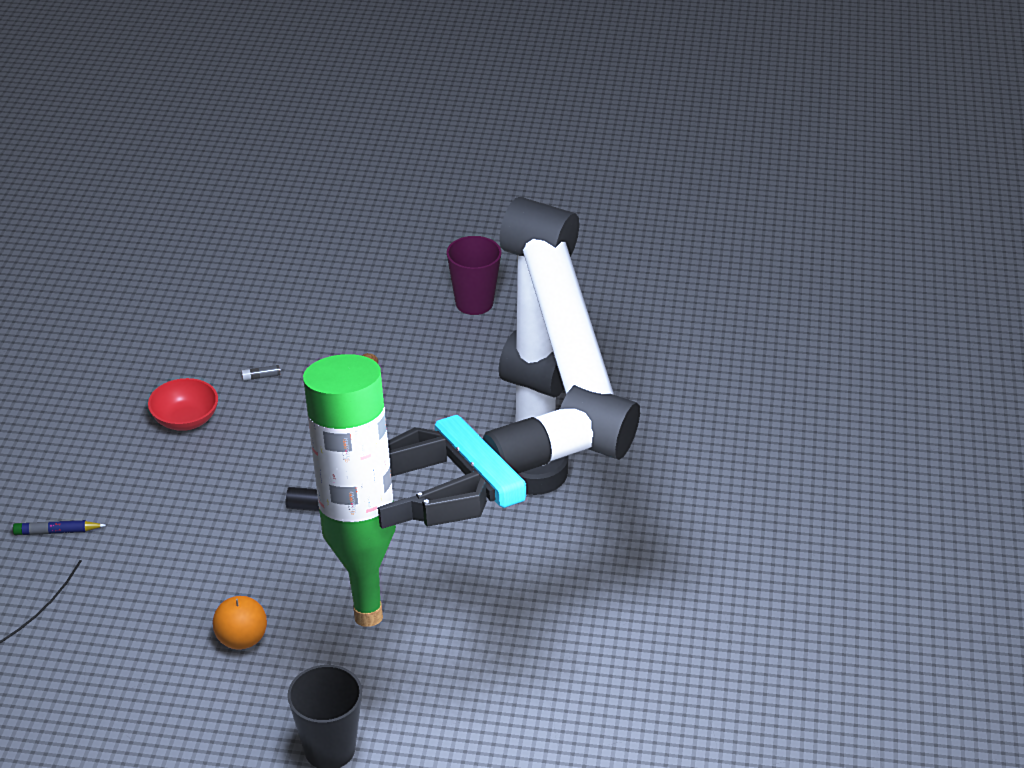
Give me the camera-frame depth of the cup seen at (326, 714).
6.8 feet.
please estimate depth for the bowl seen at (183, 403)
8.2 feet.
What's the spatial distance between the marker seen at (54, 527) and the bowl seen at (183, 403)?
0.9 feet.
